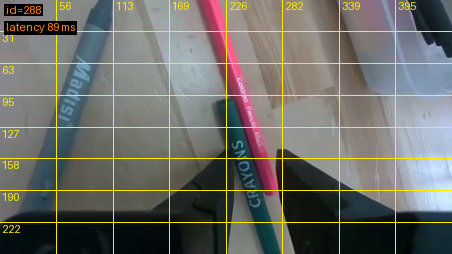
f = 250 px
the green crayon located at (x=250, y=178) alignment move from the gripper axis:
Left: 0.2cm, down: 1.2cm.
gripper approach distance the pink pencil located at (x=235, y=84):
1.7cm.
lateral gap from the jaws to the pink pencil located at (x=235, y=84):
Left: 0.9cm.
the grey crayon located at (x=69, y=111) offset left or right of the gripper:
Left: 6.9cm.
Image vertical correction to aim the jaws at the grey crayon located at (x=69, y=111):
Up.
